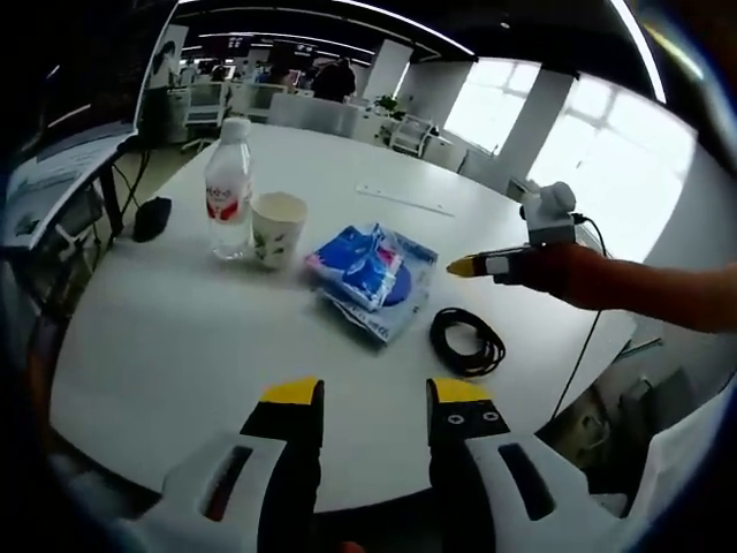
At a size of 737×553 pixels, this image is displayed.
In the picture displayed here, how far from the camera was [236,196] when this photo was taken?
0.720 ft

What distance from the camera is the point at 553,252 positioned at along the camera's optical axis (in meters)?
0.22

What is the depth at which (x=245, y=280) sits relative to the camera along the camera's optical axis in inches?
10.34

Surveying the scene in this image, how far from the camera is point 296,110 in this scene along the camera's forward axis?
2.953 feet

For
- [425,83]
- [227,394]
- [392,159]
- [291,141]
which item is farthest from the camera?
[425,83]

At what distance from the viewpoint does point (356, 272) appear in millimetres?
284

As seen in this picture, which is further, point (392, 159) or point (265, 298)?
point (392, 159)

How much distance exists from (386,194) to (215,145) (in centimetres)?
54.0

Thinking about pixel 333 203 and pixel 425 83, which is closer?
pixel 333 203

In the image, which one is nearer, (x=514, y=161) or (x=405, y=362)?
(x=405, y=362)

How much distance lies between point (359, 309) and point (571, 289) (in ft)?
0.82

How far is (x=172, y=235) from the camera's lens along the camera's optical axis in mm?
260

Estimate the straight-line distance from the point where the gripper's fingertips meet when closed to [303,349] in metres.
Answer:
0.13

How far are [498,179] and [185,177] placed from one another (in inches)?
71.58

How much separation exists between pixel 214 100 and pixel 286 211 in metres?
2.83

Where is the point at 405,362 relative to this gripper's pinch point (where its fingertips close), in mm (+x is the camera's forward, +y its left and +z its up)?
(135, -36, -48)

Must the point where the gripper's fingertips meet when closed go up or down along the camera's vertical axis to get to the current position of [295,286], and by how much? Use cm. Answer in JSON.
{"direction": "up", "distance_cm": 3.6}

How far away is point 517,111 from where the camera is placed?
243.4cm

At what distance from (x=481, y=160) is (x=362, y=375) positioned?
1717mm

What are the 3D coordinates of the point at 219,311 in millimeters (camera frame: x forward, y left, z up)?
(220, 168, -40)

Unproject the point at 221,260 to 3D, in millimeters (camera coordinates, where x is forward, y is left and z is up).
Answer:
(268, 199, 17)

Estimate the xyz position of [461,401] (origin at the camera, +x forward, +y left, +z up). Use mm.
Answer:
(87, -35, -53)

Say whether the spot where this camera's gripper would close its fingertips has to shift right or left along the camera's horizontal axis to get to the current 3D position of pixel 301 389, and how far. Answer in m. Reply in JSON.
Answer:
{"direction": "left", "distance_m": 0.030}

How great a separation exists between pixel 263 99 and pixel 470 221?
247.8cm

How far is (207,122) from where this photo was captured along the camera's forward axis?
1829 millimetres

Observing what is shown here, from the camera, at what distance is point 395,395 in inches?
8.86

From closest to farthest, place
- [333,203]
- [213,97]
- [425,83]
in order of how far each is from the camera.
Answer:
1. [333,203]
2. [213,97]
3. [425,83]
